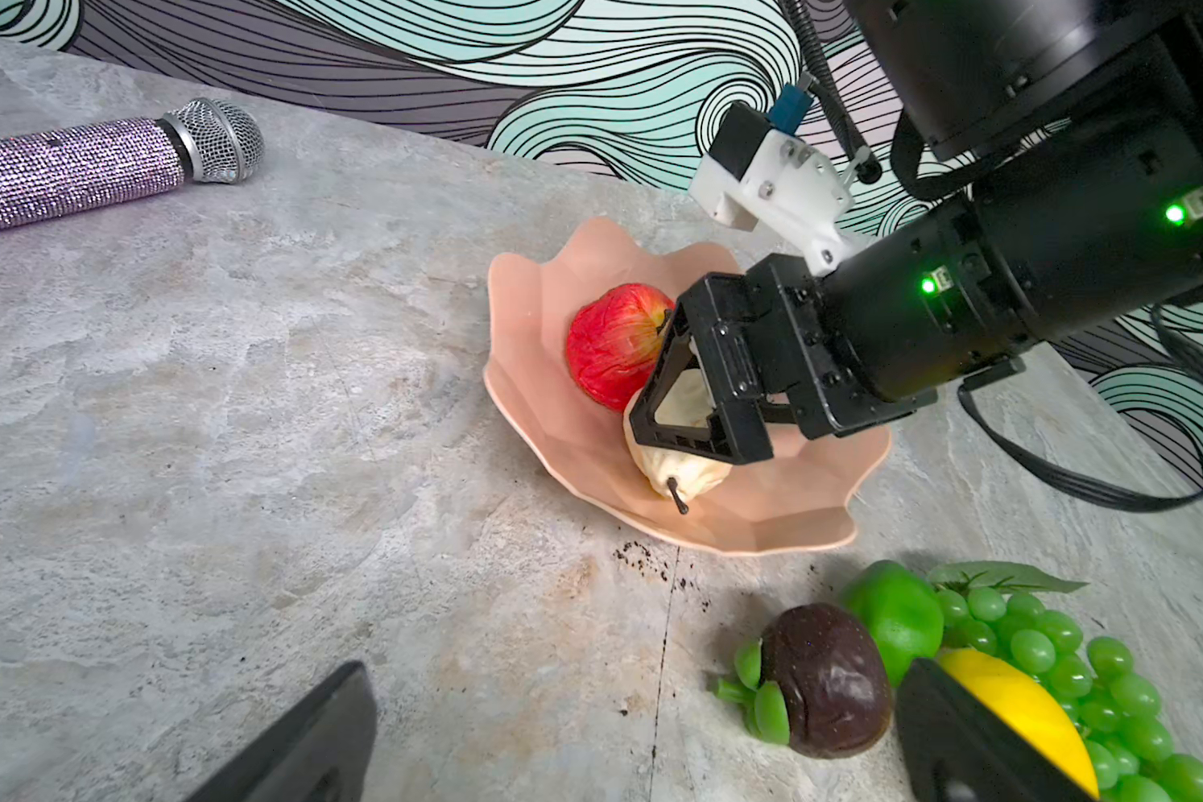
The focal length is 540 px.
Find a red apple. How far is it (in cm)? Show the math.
Position in the image: (617, 328)
Opposite edges: (590, 396), (639, 284)
Span in pixels = √((639 - 590)² + (396 - 284)²) = 122 px
Physical span ≈ 6.8 cm
Distance = focal length × physical span / span in pixels = 540 × 6.8 / 122 = 30.1 cm
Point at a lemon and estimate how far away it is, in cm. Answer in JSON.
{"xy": [1003, 688], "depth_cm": 25.1}
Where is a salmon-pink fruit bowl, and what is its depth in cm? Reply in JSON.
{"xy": [778, 506], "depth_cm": 31.3}
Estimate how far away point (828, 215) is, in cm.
23.5
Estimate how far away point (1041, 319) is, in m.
0.165
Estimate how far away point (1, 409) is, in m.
0.240
